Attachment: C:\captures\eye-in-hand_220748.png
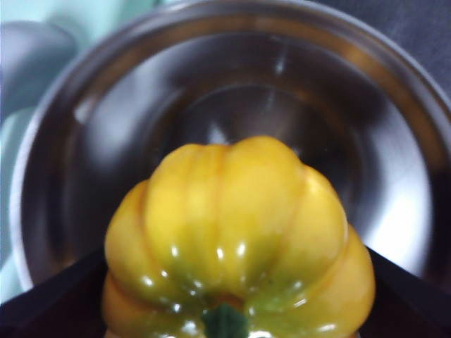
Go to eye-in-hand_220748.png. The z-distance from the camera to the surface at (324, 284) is 7.7 cm.
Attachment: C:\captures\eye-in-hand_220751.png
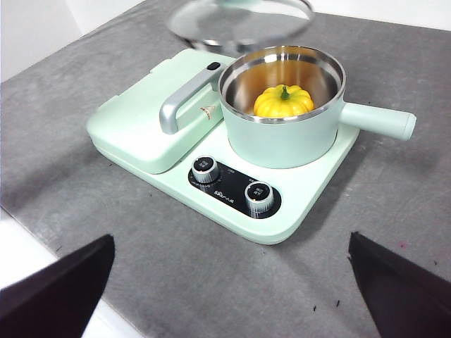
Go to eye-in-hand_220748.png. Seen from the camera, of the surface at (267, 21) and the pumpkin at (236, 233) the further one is the surface at (267, 21).
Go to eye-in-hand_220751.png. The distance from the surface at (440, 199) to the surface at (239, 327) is 30.1 cm.
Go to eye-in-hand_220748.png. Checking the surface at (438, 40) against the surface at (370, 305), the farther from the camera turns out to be the surface at (438, 40).
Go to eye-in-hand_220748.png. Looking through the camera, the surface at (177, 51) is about 14.1 cm away.
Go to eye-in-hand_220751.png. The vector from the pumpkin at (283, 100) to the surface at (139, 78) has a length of 41.6 cm.
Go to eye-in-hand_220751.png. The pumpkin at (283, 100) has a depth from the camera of 42.7 cm.
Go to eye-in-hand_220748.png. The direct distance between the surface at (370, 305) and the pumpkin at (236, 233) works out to 4.0 cm.
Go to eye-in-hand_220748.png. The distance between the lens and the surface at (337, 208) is 8.6 cm.
